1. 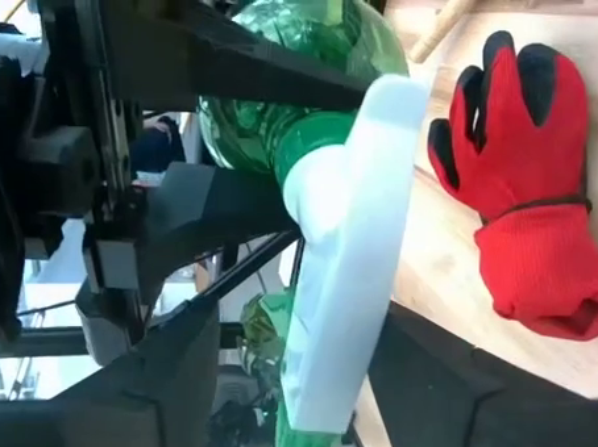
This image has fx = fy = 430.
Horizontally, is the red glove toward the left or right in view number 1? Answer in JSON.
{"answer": "right"}
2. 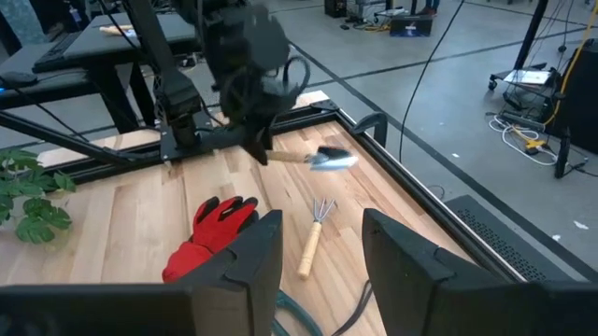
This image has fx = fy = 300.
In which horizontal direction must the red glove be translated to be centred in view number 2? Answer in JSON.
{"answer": "right"}
